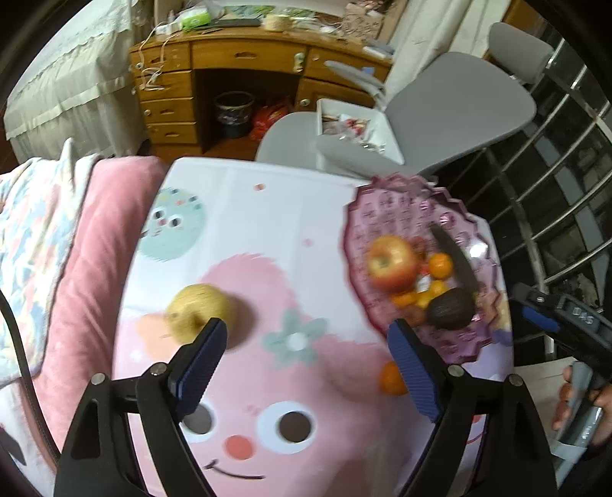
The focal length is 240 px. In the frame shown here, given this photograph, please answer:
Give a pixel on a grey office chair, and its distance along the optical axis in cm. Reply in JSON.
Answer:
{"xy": [440, 115], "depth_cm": 45.2}

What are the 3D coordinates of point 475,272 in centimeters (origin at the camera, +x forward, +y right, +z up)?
(30.4, 27.2, -2.1)

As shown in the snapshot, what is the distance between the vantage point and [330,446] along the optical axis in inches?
8.25

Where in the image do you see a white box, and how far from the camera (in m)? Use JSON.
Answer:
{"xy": [356, 126], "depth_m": 0.703}

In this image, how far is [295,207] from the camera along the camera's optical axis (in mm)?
332

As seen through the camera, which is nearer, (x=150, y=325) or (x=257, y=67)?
(x=150, y=325)

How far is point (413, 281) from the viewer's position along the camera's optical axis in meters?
0.245

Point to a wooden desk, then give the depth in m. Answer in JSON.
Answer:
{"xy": [237, 65], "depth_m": 0.697}

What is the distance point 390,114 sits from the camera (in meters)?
0.665

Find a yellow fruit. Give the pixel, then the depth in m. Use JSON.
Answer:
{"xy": [199, 312], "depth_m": 0.199}

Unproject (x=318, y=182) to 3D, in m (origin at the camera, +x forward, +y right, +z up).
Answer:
(0.361, 0.022, 0.123)

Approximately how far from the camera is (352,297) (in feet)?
0.959

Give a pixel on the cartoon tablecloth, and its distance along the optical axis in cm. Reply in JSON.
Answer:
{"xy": [268, 268], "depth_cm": 28.7}

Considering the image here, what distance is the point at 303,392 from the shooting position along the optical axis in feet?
0.768

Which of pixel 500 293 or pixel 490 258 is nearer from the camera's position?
pixel 500 293

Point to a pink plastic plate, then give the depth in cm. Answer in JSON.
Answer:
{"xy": [358, 214], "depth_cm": 27.3}

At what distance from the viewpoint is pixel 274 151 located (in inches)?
25.47

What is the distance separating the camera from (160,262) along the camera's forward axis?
0.261 m

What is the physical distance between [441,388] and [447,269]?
285 mm

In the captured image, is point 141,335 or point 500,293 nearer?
point 141,335

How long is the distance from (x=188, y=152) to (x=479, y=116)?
1.343 m

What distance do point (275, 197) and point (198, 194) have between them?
11.4cm

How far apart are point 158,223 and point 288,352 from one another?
0.242 meters
